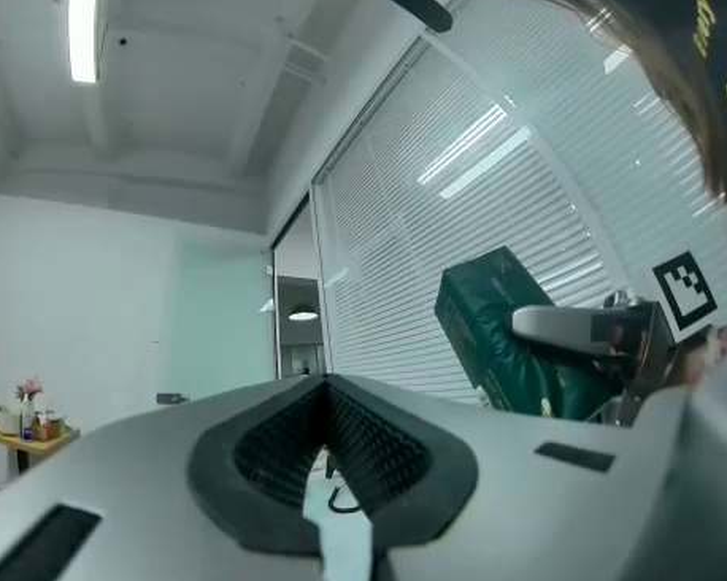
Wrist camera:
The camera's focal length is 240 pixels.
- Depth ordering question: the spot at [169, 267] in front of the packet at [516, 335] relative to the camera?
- Nope
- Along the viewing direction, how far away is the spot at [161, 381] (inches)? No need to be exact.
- From where the picture was taken, the spot at [161, 381] is about 51 inches away.
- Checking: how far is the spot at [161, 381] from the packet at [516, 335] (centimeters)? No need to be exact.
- The packet at [516, 335] lies at a distance from the spot at [161, 381] of about 199 centimeters.
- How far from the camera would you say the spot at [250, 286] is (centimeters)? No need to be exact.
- The spot at [250, 286] sits 190 centimeters from the camera.
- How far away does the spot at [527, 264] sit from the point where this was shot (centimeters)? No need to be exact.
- From where the picture was taken, the spot at [527, 264] is about 53 centimeters away.
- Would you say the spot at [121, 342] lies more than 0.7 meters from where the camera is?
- Yep
